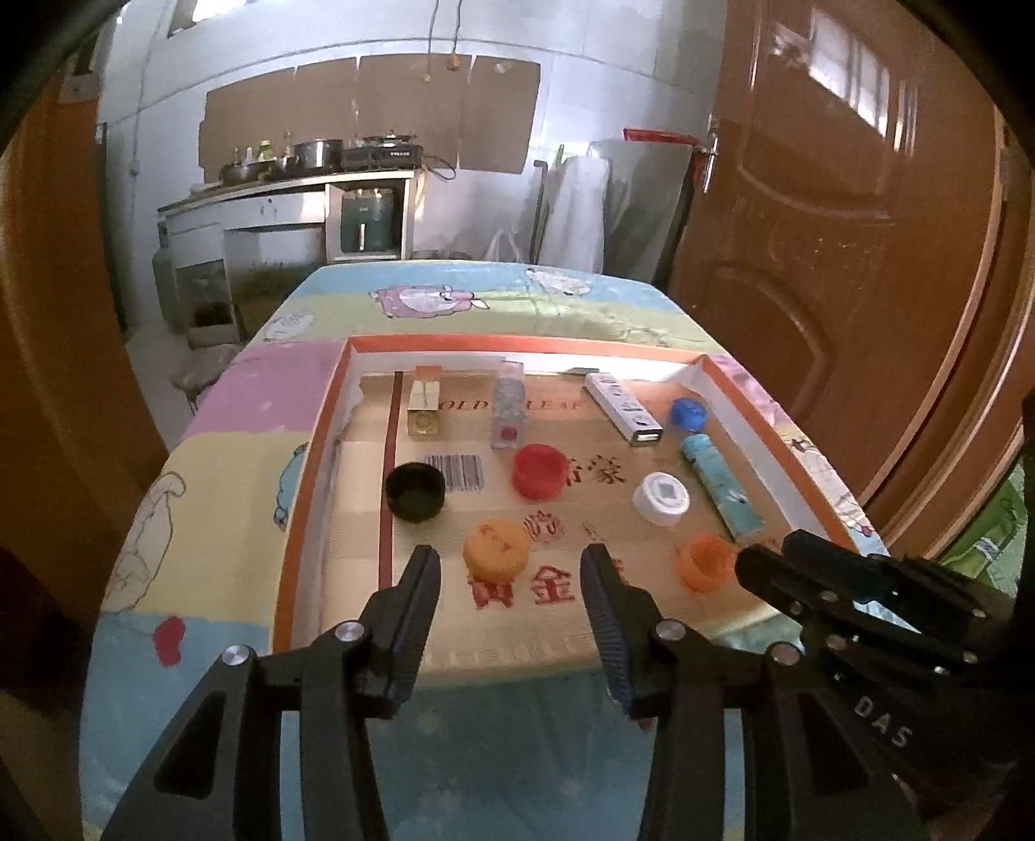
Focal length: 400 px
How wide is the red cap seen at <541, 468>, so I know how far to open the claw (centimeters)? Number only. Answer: 2.9
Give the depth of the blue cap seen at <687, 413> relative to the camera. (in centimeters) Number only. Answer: 27.5
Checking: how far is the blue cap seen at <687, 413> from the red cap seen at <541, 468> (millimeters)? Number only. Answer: 139
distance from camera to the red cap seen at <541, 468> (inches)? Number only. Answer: 8.2
